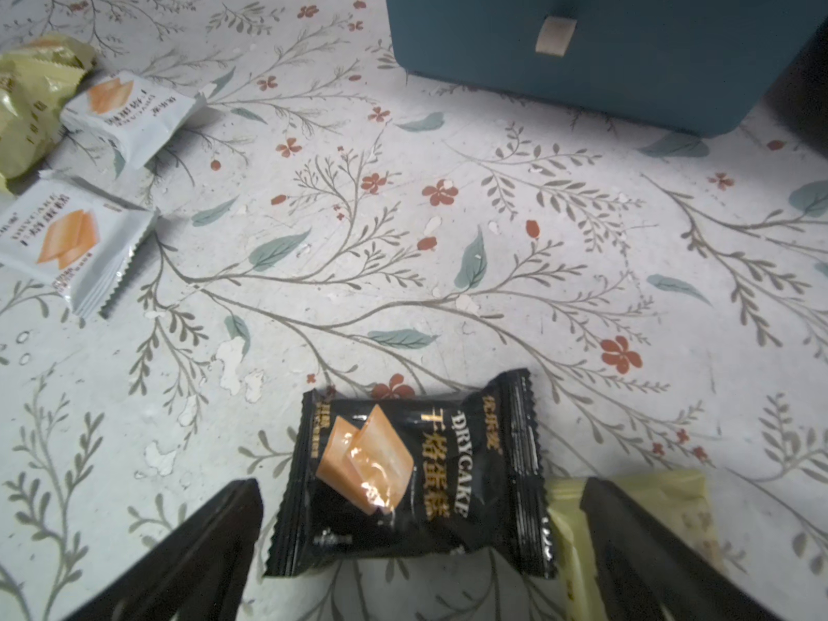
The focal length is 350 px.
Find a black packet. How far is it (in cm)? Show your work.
Location: (400, 462)
Opposite edges: (289, 472), (541, 473)
Apparent size = sqrt((541 - 289)^2 + (473 - 472)^2) = 252 px
Physical size: about 8.3 cm
Depth = focal length * physical size / apparent size = 350 * 8.3 / 252 = 11.5 cm
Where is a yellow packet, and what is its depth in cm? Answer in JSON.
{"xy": [686, 489], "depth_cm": 10.4}
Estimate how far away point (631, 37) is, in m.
0.155
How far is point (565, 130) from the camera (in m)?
0.190
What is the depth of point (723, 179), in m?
0.167
